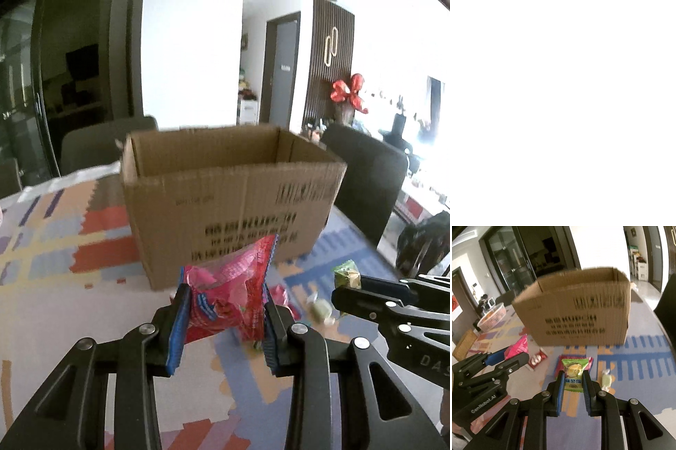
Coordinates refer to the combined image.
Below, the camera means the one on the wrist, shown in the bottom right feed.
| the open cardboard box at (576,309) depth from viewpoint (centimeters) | 17.7 |
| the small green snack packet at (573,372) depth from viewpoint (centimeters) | 11.3 |
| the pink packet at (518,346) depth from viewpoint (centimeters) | 14.0 |
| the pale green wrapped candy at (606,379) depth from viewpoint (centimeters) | 17.0 |
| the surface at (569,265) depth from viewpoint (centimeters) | 125.6 |
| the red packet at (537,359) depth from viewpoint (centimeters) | 24.9 |
